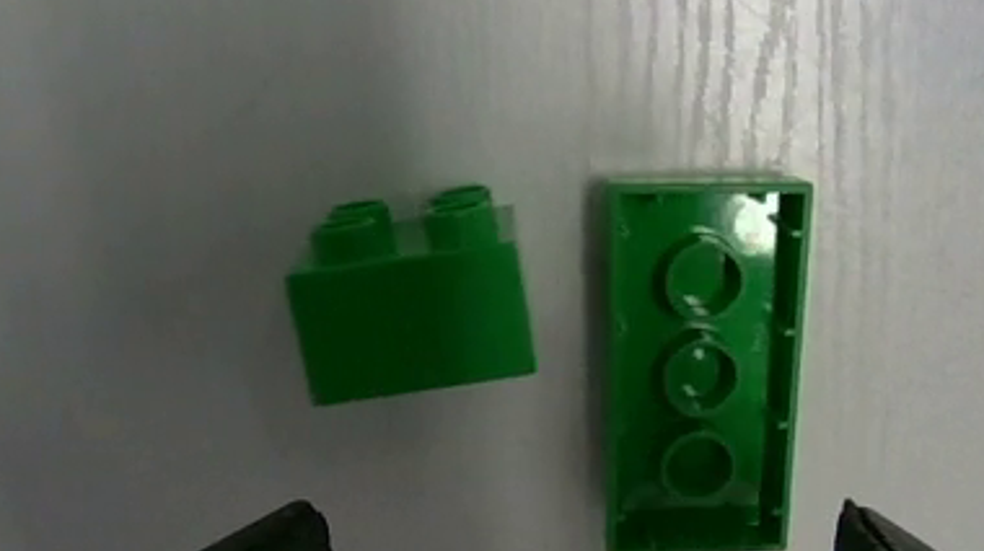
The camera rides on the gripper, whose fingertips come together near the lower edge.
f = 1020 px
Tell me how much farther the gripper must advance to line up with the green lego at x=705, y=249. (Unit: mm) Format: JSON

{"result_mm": 40}

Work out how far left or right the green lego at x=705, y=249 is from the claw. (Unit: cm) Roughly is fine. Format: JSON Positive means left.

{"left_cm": -2}

